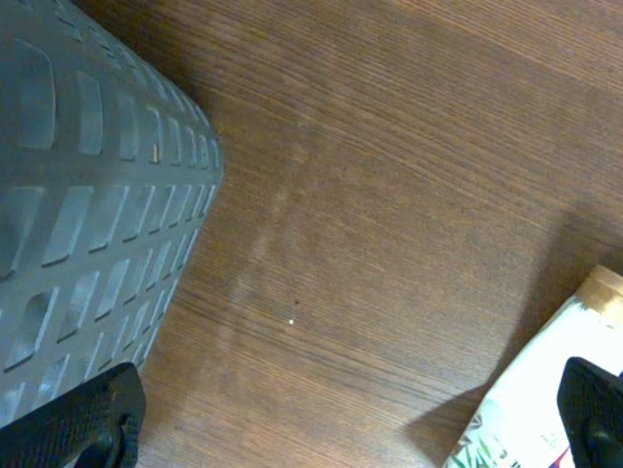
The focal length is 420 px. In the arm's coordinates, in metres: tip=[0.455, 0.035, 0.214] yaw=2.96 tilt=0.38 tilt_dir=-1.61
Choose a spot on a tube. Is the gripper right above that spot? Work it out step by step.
Tube: at (596, 329)
Going straight down, the gripper lands at: (369, 256)
Gap right in the image ≈ 0.147 m
Gap up in the image ≈ -0.039 m
Image right, in the arm's axes = (cos(yaw), sin(yaw)) = (cos(2.96), sin(2.96)) = (-0.984, 0.181)
Image up, in the arm's axes = (-sin(yaw), cos(yaw)) = (-0.181, -0.984)
Move = gap right · image right + gap up · image up = 0.147 · (-0.984, 0.181) + (-0.039) · (-0.181, -0.984) = (-0.138, 0.065) m
Target = tip + move = (0.455, 0.035) + (-0.138, 0.065) = (0.317, 0.100) m
Distance to move = √((-0.138)² + 0.065²) = 0.153 m
Lined up (within 0.02 m)? 0.153 ≥ 0.02, so no
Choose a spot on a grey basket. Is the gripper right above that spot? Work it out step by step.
Grey basket: at (81, 169)
Going straight down, the gripper lands at: (369, 256)
Gap right in the image ≈ -0.082 m
Gap up in the image ≈ 0.050 m
Image right, in the arm's axes = (cos(yaw), sin(yaw)) = (cos(2.96), sin(2.96)) = (-0.984, 0.181)
Image up, in the arm's axes = (-sin(yaw), cos(yaw)) = (-0.181, -0.984)
Move = gap right · image right + gap up · image up = -0.082 · (-0.984, 0.181) + 0.050 · (-0.181, -0.984) = (0.072, -0.064) m
Target = tip + move = (0.455, 0.035) + (0.072, -0.064) = (0.527, -0.029) m
Distance to move = √(0.072² + (-0.064)²) = 0.096 m
Lined up (within 0.02 m)? 0.096 ≥ 0.02, so no
